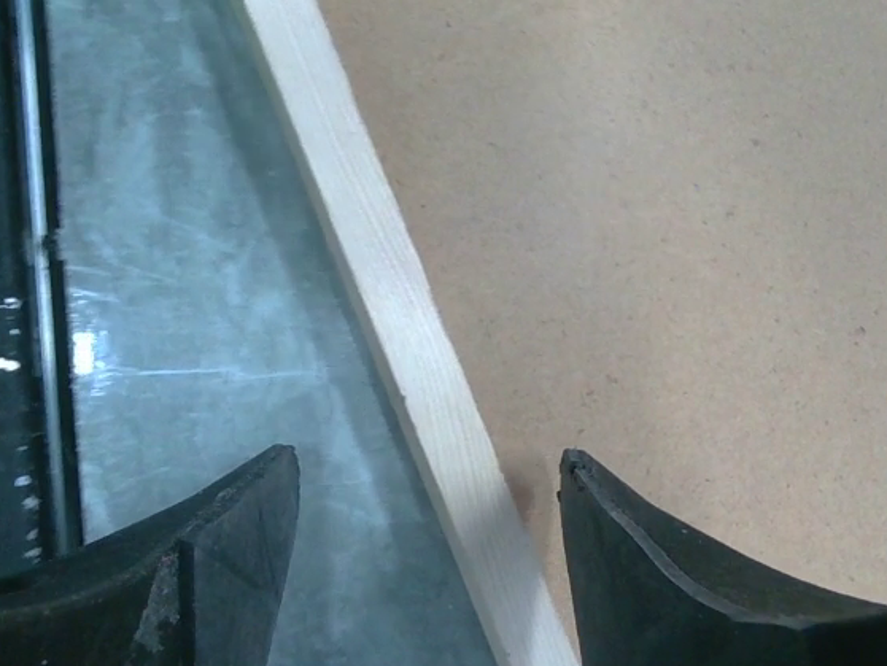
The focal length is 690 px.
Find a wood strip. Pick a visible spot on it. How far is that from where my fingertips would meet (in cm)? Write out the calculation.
Where the fingertips would meet: pixel (426, 465), depth ~ 14.9 cm
Wood strip: pixel (302, 67), depth ~ 14.6 cm
Ahead = object depth - fingertip depth = 14.6 - 14.9 = -0.3 cm
Right of the fingertips ~ -2.6 cm
Down from the fingertips ~ -8.5 cm
Total distance = sqrt(ahead**2 + right**2 + down**2) = sqrt((-0.3)**2 + (-2.6)**2 + (-8.5)**2) = 8.9 cm
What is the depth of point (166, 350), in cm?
15.6
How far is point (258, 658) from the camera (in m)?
0.119
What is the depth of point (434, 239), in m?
0.166
